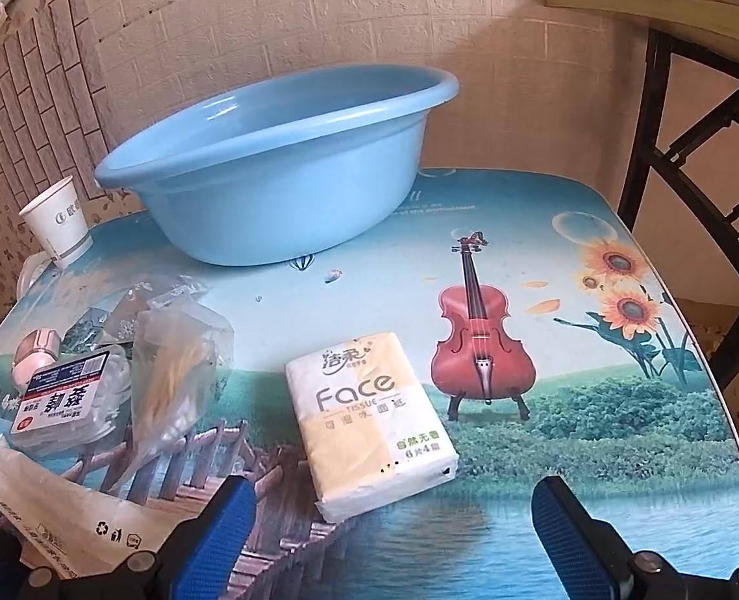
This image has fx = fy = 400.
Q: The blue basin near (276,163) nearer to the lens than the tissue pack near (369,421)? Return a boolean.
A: false
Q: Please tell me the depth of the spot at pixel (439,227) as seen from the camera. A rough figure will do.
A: Estimated at 26 centimetres.
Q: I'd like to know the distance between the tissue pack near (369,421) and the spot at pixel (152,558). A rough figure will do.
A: My estimate is 8 centimetres.
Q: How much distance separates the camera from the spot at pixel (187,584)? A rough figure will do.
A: 6 centimetres, roughly.
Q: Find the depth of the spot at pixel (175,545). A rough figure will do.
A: It's roughly 7 centimetres from the lens.
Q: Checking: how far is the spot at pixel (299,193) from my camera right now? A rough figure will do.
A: It's 20 centimetres away.
